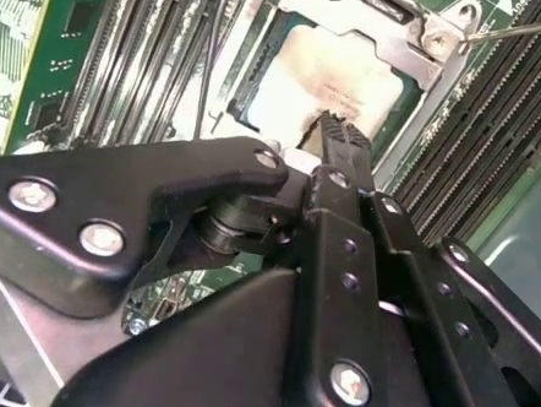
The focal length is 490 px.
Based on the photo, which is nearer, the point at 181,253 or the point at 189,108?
the point at 181,253

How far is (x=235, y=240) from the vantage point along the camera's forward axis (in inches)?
4.27

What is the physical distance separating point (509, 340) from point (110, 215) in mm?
83

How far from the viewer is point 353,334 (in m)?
0.072

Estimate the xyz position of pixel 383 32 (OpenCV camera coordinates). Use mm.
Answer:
(36, -55, 151)

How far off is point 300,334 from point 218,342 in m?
0.012

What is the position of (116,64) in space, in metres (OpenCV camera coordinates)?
(-0.052, -0.047, 0.164)

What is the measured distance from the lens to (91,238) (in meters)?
0.069

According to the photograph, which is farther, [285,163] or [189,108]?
[189,108]

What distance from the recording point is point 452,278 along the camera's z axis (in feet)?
0.326

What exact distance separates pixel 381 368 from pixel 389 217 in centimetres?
5.7

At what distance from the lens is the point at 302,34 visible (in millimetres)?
152

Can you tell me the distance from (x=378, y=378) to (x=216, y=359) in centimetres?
2.2

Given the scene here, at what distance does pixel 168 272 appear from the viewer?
0.102 m

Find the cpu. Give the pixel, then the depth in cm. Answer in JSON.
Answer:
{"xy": [321, 79], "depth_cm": 15.8}

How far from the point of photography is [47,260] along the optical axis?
0.065 meters

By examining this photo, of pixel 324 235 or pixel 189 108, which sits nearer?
pixel 324 235

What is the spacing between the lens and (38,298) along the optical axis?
0.069 m
